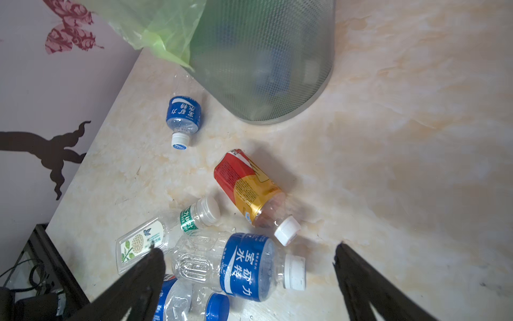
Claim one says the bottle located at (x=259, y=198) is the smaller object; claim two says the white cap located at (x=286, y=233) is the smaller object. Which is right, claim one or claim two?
claim two

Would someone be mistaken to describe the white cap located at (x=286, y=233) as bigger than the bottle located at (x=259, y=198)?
yes

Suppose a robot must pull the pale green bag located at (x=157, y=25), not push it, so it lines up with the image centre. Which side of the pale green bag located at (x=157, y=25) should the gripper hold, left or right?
right

